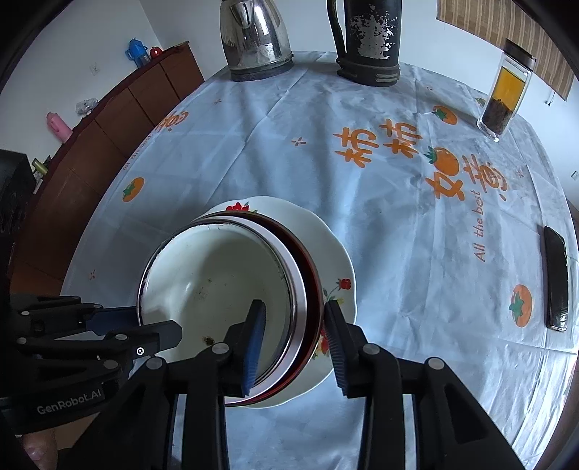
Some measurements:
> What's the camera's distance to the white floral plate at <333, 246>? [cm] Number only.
17.5
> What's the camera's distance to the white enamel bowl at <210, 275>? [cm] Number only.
16.7
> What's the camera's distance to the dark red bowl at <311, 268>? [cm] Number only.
12.7
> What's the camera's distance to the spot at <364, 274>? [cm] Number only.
20.4
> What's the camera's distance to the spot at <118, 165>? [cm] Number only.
138.3
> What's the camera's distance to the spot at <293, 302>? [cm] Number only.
11.7
